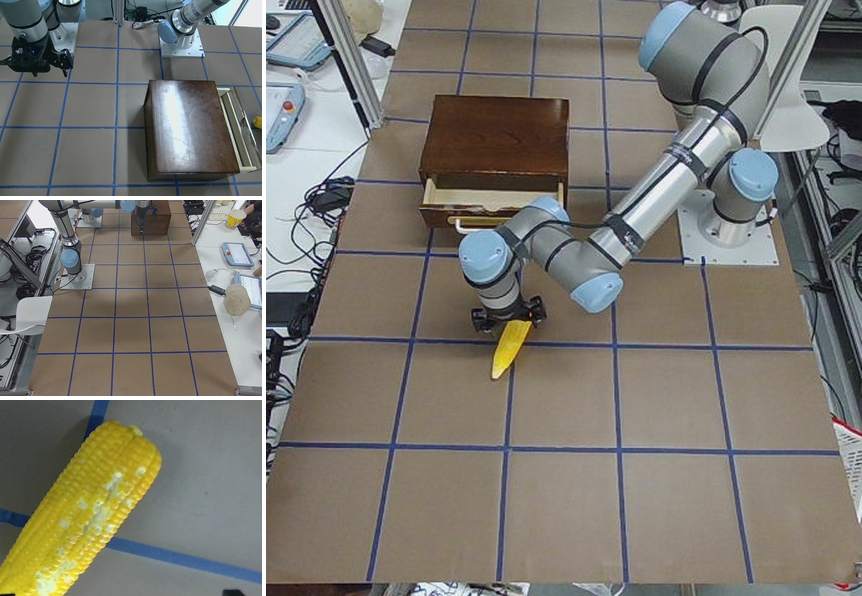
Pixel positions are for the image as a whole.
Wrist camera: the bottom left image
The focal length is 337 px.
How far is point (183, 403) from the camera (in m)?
0.250
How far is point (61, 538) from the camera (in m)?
0.203
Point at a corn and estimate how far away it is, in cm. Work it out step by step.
Location: (81, 536)
Endpoints: (34, 512), (94, 556)
Apparent size = sqrt((94 - 34)**2 + (556 - 512)**2) = 74 px
Physical size ~ 4.8 cm
Depth = focal length * physical size / apparent size = 337 * 4.8 / 74 = 21.9 cm
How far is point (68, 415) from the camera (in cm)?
24.1
